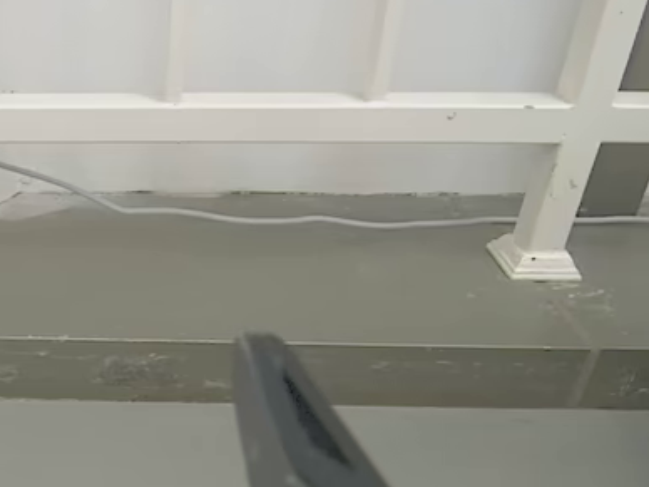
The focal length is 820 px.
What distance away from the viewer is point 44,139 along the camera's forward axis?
80.0 centimetres

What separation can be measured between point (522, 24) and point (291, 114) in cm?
30.7

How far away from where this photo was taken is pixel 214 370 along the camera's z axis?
81.1 centimetres

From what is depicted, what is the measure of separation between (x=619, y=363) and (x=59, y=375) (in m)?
0.533

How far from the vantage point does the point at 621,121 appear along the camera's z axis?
0.926 meters

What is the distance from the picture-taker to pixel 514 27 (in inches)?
39.83

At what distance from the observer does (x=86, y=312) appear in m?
0.812

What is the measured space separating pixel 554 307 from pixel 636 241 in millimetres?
206

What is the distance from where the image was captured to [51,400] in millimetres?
787

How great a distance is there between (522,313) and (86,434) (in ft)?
1.482

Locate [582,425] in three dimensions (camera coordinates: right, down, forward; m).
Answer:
(0.238, 0.178, 0.895)

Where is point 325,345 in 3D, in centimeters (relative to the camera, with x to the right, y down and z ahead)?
(0.0, 9.7, 82.2)

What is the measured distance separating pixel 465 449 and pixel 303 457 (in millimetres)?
775

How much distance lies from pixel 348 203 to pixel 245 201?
0.422 feet

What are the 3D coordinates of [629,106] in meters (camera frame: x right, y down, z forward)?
(0.276, -0.128, 0.926)

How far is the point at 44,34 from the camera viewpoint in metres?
0.806

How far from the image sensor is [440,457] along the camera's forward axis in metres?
0.819

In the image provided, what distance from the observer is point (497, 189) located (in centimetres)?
121.0
